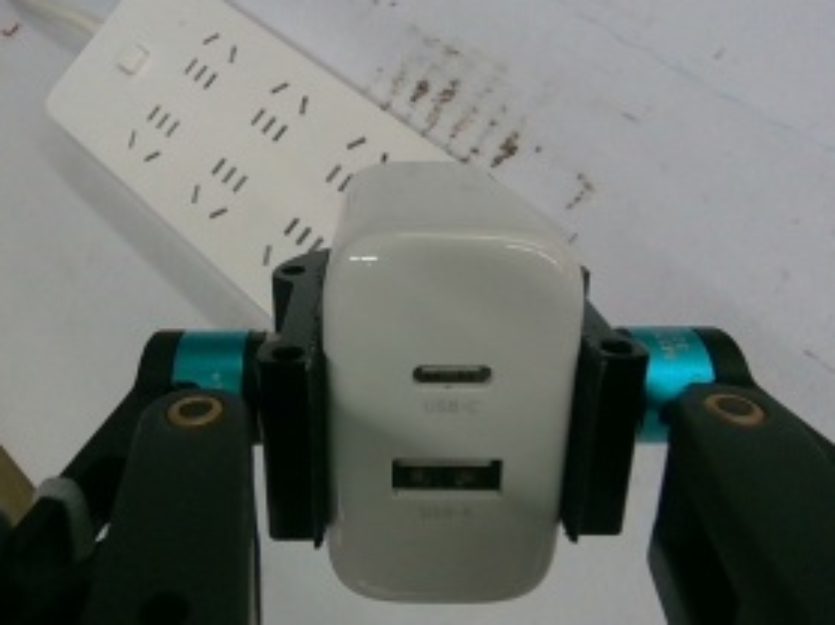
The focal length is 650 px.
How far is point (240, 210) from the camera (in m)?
0.252
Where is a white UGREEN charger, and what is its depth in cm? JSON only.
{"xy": [456, 285], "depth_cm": 7.6}
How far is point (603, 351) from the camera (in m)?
0.081
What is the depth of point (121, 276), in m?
0.295
